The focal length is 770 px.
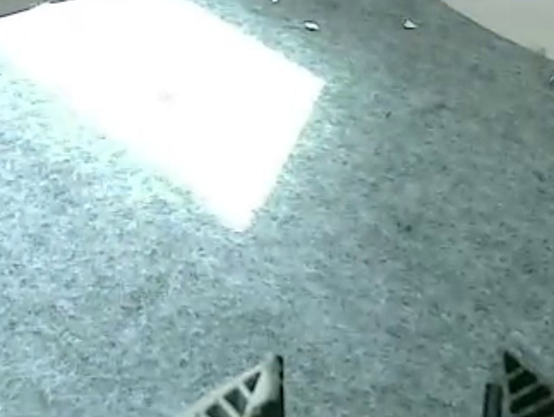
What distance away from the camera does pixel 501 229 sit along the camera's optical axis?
305 mm

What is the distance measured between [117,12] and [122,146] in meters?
0.107

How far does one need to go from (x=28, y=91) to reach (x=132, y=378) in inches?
6.25

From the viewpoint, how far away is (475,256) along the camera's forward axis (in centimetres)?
29.3

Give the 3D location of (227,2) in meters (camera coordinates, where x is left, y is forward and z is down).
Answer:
(0.025, 0.421, -0.108)

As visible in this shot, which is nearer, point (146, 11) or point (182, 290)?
point (182, 290)

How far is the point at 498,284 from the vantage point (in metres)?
0.282

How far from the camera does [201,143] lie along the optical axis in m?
0.332

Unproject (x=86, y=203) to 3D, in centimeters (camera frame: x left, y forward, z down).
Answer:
(7.0, 30.1, -0.2)

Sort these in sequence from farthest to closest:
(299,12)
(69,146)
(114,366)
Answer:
1. (299,12)
2. (69,146)
3. (114,366)

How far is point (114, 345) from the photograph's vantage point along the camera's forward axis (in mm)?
253

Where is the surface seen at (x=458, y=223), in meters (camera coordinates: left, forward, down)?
(-0.073, 0.305, 0.006)

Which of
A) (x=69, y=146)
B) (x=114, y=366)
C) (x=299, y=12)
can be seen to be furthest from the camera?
(x=299, y=12)

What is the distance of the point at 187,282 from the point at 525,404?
17.5 cm

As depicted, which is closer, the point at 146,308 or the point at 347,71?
the point at 146,308

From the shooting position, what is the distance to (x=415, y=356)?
0.838 ft

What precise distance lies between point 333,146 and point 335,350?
0.363 feet

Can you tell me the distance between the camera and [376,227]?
301 mm

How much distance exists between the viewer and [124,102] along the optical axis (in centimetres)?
34.9

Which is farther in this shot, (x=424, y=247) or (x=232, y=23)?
(x=232, y=23)

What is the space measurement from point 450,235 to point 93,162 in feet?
0.472

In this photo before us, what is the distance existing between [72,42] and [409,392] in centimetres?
23.6

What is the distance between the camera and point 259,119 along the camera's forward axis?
0.347m
